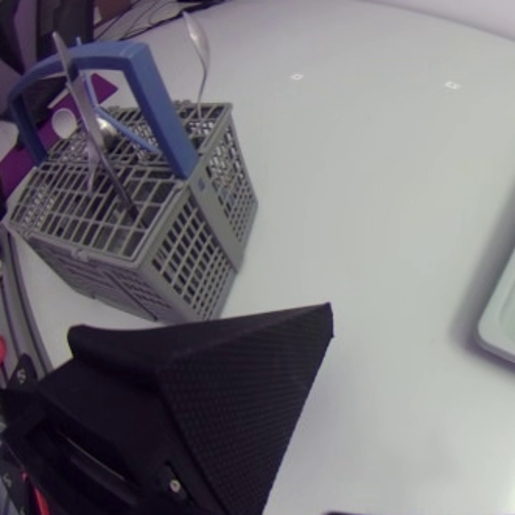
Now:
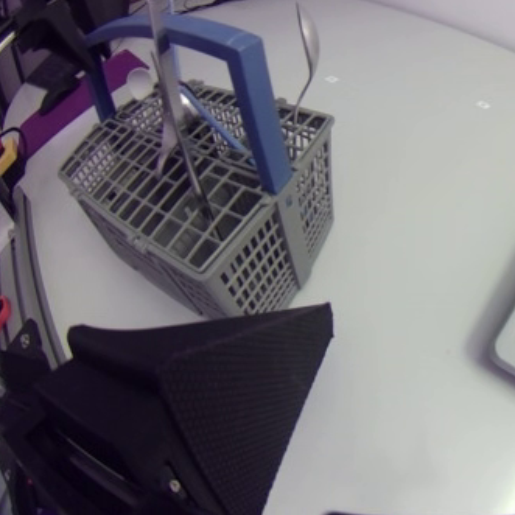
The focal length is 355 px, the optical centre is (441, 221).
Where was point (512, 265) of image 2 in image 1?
[492, 243]
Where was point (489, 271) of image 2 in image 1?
[468, 252]
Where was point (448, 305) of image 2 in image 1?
[429, 291]
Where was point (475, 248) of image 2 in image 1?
[452, 230]
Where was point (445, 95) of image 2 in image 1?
[411, 80]
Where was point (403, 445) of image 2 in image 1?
[397, 440]
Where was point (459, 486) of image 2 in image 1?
[459, 477]
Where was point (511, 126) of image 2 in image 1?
[480, 104]
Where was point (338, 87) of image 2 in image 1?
[302, 84]
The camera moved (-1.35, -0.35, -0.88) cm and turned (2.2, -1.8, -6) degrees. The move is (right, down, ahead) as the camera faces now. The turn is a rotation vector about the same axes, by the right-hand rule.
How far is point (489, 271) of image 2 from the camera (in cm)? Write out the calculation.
Same point in image 1: (468, 252)
Lens distortion: small
Corrected for the turn = (468, 252) rotated by (-2.2, 1.8, 6) degrees = (475, 269)
Parallax in x = 475 − 489 = -14 px
Pixels from centre = 475 − 441 = 34 px
Depth = (focal length × move right − pixels from centre × move ahead) ÷ parallax = (355 × (-1.35) − 34 × (-0.88)) ÷ (-14) = (-479.25 − (-29.92)) ÷ (-14) = -449.33 ÷ (-14) = 32.1 cm
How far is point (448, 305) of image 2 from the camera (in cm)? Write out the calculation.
Same point in image 1: (429, 291)
Lens distortion: small
Corrected for the turn = (429, 291) rotated by (-2.2, 1.8, 6) degrees = (432, 304)
Parallax in x = 432 − 448 = -16 px
Pixels from centre = 432 − 441 = -9 px
Depth = (focal length × move right − pixels from centre × move ahead) ÷ parallax = (355 × (-1.35) − (-9) × (-0.88)) ÷ (-16) = (-479.25 − 7.92) ÷ (-16) = -487.17 ÷ (-16) = 30.4 cm
